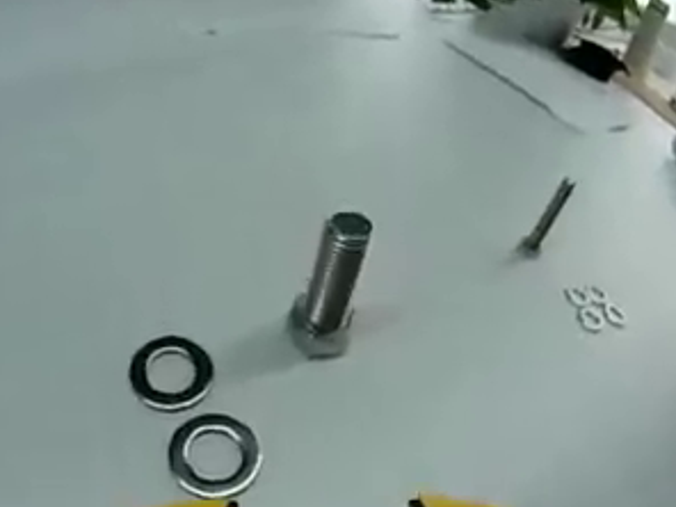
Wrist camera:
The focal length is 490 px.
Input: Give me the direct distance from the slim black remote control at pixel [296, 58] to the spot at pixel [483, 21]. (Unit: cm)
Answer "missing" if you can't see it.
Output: missing
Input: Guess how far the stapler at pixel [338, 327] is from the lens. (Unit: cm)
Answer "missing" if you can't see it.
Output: missing
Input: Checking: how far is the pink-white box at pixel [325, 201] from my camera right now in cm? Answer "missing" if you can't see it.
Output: missing
